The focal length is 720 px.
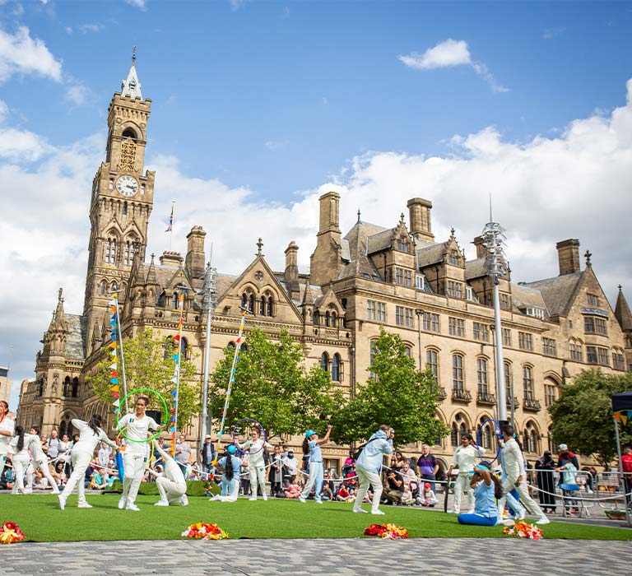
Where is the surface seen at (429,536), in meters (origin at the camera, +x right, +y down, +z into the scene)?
(2.02, 4.44, 12.81)

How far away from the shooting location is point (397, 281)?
55.3 meters

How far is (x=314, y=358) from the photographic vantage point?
163ft

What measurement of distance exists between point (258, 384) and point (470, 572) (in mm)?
31994

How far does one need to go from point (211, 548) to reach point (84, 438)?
19.6 feet

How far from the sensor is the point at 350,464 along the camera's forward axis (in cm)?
2634

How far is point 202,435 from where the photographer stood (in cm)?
3659

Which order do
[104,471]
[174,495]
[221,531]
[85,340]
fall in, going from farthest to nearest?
[85,340] > [104,471] > [174,495] > [221,531]

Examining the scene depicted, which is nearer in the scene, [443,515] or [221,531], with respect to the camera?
[221,531]

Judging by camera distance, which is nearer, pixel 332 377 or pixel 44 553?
pixel 44 553

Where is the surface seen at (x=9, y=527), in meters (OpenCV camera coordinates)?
(-4.29, 3.35, 10.06)

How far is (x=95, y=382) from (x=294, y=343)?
13.5 meters

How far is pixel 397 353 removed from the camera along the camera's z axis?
150 ft

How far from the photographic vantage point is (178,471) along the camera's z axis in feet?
55.2

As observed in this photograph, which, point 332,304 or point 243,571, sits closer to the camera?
point 243,571

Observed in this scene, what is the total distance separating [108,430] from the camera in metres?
50.4

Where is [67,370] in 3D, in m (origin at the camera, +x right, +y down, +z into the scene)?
(-22.88, 7.60, 66.06)

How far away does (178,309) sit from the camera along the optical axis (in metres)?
46.3

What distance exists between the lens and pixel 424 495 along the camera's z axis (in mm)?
23828

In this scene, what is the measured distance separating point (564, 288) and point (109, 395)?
1773 inches

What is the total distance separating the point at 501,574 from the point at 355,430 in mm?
33394

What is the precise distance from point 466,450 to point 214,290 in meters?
18.8

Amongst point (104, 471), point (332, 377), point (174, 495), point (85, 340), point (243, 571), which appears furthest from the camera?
point (85, 340)
